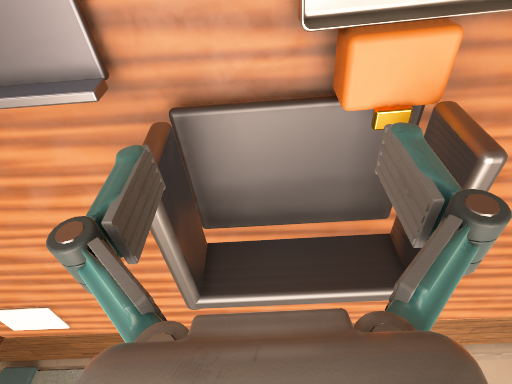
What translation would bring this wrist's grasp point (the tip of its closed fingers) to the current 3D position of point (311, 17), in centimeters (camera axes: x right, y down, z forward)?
(4.7, -14.7, 15.2)

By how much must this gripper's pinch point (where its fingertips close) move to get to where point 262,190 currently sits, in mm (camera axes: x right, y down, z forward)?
(4, 13, 275)

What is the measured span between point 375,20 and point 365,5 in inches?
0.96

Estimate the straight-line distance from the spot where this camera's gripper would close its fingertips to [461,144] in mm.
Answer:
200

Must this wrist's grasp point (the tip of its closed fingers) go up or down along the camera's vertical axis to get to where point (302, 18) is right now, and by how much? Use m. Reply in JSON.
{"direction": "up", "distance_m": 0.133}

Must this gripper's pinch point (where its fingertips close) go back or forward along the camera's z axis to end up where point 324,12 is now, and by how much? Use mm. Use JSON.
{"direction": "forward", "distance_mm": 150}

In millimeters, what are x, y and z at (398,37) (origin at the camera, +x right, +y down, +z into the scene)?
(117, -127, 253)

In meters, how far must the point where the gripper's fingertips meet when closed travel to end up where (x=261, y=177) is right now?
0.260

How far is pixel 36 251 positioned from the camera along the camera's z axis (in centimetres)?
53.7

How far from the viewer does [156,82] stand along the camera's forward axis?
1.091 ft

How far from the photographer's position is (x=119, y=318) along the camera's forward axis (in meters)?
0.081

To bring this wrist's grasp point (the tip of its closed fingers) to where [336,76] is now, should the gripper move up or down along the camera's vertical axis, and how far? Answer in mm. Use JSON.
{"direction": "up", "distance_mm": 101}

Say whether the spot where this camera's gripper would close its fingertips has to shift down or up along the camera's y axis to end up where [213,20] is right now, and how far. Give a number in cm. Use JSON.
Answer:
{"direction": "up", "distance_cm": 14.7}

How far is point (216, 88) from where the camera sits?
0.338 m

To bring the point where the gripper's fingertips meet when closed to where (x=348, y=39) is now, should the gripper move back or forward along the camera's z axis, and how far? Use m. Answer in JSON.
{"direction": "forward", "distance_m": 0.126}

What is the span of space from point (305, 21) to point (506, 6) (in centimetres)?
17.0

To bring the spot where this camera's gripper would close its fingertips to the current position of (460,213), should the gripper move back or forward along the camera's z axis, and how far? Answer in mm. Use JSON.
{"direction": "back", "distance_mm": 49}

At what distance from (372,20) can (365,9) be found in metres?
0.023

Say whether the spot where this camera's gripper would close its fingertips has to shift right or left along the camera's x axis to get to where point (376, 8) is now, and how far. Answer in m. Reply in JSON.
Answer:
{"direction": "right", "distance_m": 0.106}

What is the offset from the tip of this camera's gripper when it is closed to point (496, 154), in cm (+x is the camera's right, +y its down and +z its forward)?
(17.2, -1.2, 9.1)
